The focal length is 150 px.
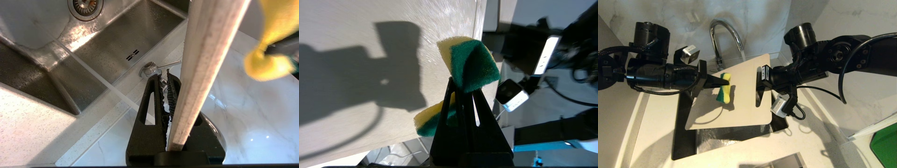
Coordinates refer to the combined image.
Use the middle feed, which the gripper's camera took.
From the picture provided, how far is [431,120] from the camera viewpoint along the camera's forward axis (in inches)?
5.29

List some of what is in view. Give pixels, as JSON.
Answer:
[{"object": "sponge", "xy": [474, 65]}]

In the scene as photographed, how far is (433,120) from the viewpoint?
0.439 feet

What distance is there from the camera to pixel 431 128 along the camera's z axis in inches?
5.38
